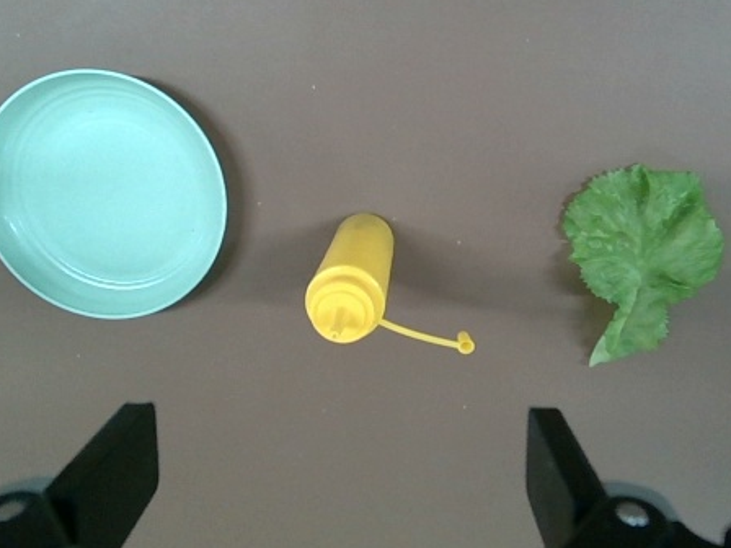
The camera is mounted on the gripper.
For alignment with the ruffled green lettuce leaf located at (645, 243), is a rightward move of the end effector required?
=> yes
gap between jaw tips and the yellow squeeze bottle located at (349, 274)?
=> 20.9 centimetres
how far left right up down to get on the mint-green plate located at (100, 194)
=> 21.8 centimetres left / 1.8 centimetres up
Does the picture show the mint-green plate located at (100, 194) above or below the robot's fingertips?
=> above
